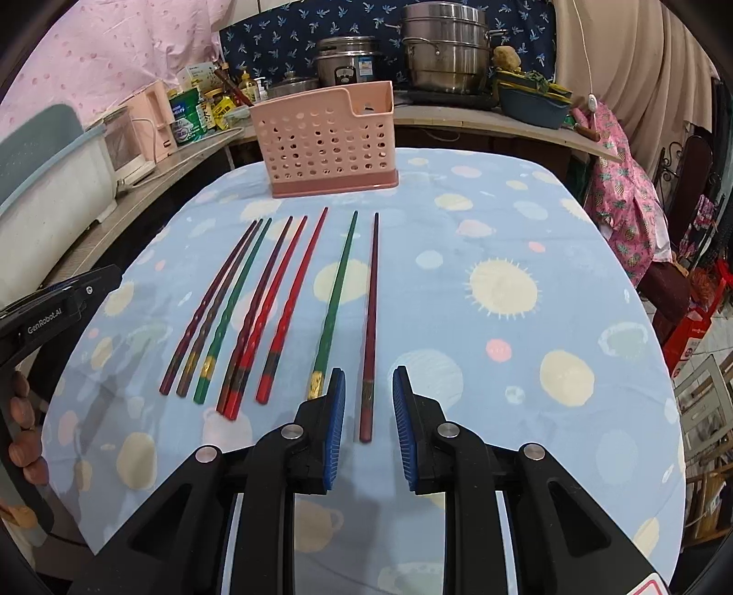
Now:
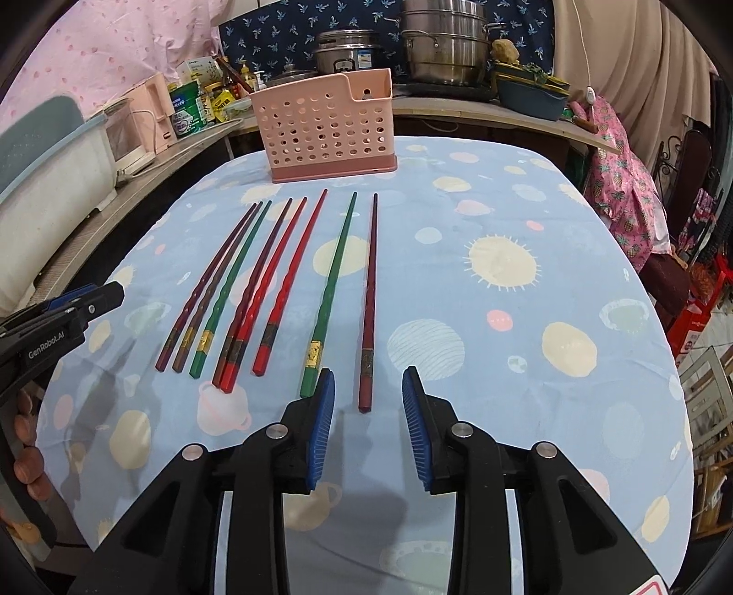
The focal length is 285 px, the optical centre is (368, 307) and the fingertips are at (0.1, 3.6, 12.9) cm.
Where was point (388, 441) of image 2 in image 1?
[386, 470]
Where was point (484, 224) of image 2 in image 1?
[486, 247]
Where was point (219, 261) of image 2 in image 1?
[220, 282]
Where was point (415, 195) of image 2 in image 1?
[417, 214]
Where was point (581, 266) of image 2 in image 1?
[581, 289]
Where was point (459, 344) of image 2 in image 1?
[458, 376]
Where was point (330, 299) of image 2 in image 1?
[331, 328]
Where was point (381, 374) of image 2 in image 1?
[381, 405]
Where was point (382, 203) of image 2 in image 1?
[383, 224]
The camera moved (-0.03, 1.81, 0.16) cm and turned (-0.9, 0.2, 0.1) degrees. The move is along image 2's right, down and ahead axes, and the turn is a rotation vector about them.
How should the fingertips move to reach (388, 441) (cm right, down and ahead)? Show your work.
Match in image 1: (386, 470)
Lens distortion: too large to triangulate
Depth ~ 14.2 cm
Right of the camera ~ 1.1 cm
Down from the camera ~ 7.3 cm
From the fingertips = (right, down, depth) - fingertips = (1.1, 7.3, 14.2) - (0.1, 3.6, 12.9) = (1.0, 3.7, 1.3) cm
Is that point where the fingertips would close? no
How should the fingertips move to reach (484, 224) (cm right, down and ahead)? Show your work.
Match in image 1: (486, 247)
Lens distortion: too large to triangulate
Depth ~ 25.4 cm
Right of the camera ~ 11.4 cm
Down from the camera ~ -8.1 cm
From the fingertips = (right, down, depth) - fingertips = (11.4, -8.1, 25.4) - (0.1, 3.6, 12.9) = (11.3, -11.7, 12.5) cm
Is that point where the fingertips would close? no
